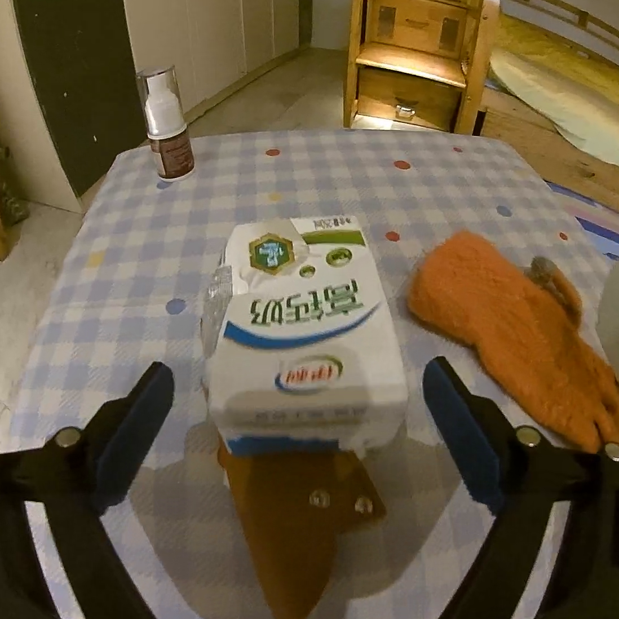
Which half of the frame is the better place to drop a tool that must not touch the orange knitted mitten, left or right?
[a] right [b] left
b
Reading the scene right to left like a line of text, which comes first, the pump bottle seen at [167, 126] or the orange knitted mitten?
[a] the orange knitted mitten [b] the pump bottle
a
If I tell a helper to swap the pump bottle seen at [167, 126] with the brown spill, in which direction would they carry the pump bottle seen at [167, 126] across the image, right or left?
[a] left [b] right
b
